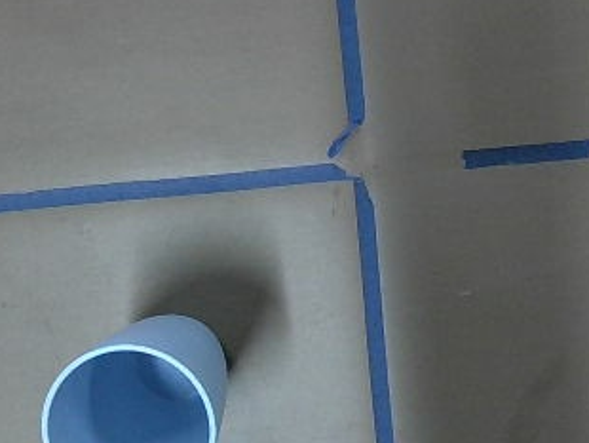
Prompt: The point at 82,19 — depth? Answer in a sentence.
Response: The distance from the camera to the point at 82,19 is 47.8 centimetres.

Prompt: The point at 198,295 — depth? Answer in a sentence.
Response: The distance from the camera to the point at 198,295 is 49.9 centimetres.

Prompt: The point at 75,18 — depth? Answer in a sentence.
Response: The distance from the camera to the point at 75,18 is 47.8 centimetres.

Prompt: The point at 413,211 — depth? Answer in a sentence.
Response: The distance from the camera to the point at 413,211 is 48.3 centimetres.

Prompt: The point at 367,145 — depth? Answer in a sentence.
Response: The distance from the camera to the point at 367,145 is 47.9 centimetres.

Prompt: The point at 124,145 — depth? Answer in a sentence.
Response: The distance from the camera to the point at 124,145 is 48.8 centimetres.

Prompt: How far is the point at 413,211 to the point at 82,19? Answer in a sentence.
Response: The distance of the point at 413,211 from the point at 82,19 is about 20.9 centimetres.

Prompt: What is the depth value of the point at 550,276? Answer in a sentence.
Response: The camera depth at the point at 550,276 is 48.4 centimetres.

